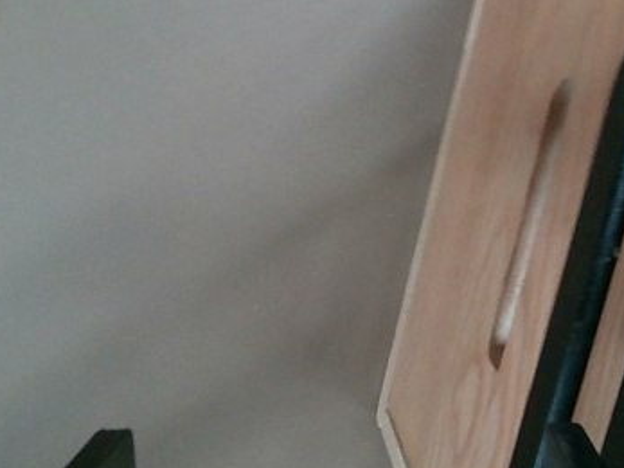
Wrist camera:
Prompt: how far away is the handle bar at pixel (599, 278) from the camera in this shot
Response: 15.6 cm.

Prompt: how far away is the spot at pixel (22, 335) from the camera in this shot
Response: 41.9 cm.

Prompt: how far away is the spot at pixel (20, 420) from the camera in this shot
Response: 43.2 cm.

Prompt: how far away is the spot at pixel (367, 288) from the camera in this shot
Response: 43.1 cm.

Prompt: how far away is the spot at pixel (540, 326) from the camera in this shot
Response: 25.0 cm.

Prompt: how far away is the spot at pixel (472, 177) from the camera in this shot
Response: 34.8 cm.

